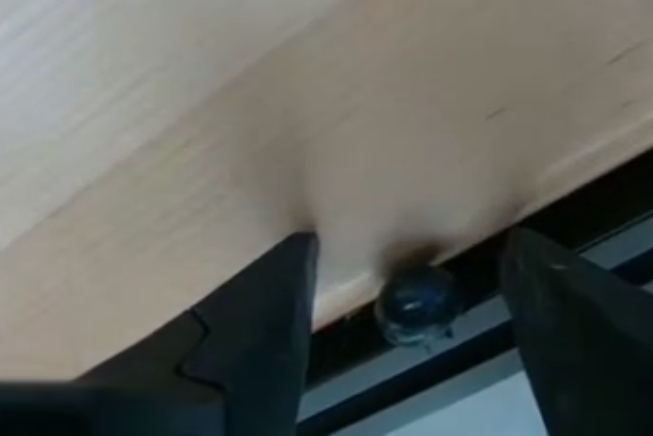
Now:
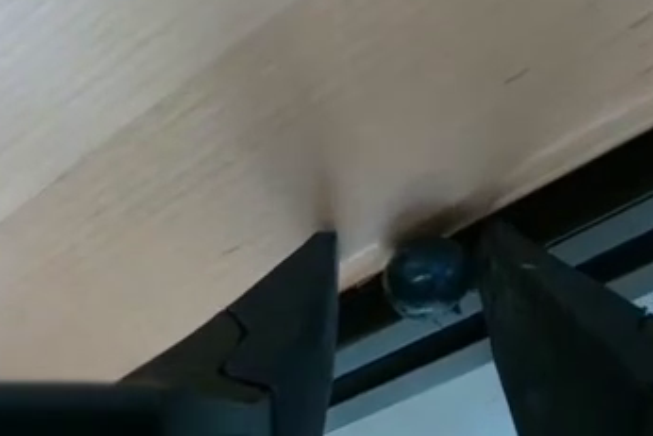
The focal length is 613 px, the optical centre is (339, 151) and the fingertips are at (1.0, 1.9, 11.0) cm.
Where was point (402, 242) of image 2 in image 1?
[394, 271]
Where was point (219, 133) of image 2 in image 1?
[213, 167]
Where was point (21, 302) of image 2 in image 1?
[13, 336]
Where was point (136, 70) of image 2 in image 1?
[132, 108]
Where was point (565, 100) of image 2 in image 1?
[548, 133]
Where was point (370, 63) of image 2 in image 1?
[361, 98]
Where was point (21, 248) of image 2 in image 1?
[14, 281]
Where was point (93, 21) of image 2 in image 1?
[91, 61]
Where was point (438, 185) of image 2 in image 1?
[428, 217]
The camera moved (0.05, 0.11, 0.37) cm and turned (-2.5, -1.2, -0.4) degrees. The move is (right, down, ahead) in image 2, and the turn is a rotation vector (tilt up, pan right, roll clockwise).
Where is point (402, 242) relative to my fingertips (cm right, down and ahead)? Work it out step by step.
Same point in image 1: (394, 271)
Lens distortion: small
With the camera's turn undone = (394, 271) rotated by (2.5, 1.2, 0.4) degrees = (406, 244)
Parallax in x = 406 - 402 = 4 px, too small to triangulate
Depth by eye ~ 11.1 cm
Right of the camera = (x - centre x) * depth / focal length = (402 - 339) * 11.1 / 613 = 1.1 cm
Down from the camera = (y - centre y) * depth / focal length = (242 - 151) * 11.1 / 613 = 1.6 cm
Offset = (right, down, depth) - fingertips = (1.1, 1.6, 11.1) - (1.0, 1.9, 11.0) = (0.1, -0.3, 0.1) cm
Would closing now pinch that exact spot? yes
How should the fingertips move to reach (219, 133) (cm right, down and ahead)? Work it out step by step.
Same point in image 1: (213, 167)
Lens distortion: small
With the camera's turn undone = (213, 167) rotated by (2.5, 1.2, 0.4) degrees = (226, 139)
Parallax in x = 226 - 219 = 7 px, too small to triangulate
Depth by eye ~ 10.2 cm
Right of the camera = (x - centre x) * depth / focal length = (219 - 339) * 10.2 / 613 = -2.0 cm
Down from the camera = (y - centre y) * depth / focal length = (133 - 151) * 10.2 / 613 = -0.3 cm
Offset = (right, down, depth) - fingertips = (-2.0, -0.3, 10.2) - (1.0, 1.9, 11.0) = (-3.0, -2.2, -0.8) cm
Would closing now pinch that exact spot? no
